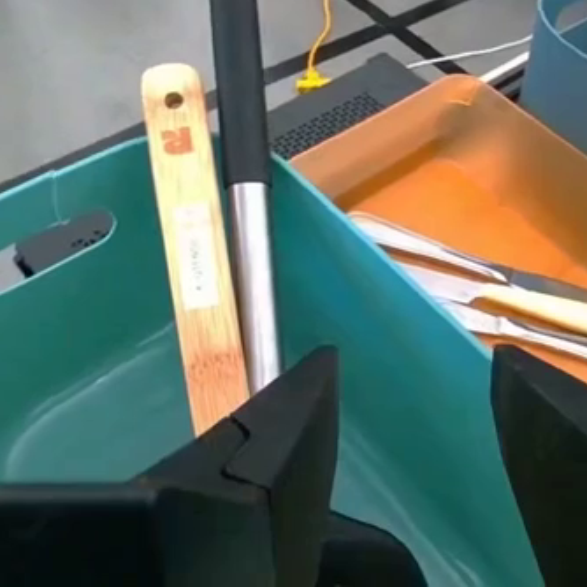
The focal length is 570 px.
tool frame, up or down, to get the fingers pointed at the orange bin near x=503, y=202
Down

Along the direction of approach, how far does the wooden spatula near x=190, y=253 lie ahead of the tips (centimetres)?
10.2 centimetres

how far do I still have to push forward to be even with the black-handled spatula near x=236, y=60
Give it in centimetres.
15.1 centimetres

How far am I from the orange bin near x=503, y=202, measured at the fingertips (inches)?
12.2 inches

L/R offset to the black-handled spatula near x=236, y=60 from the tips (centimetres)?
6.4 centimetres to the left

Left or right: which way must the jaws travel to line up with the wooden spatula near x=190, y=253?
Left

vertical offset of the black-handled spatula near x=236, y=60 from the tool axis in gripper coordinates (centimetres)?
5.9 centimetres up

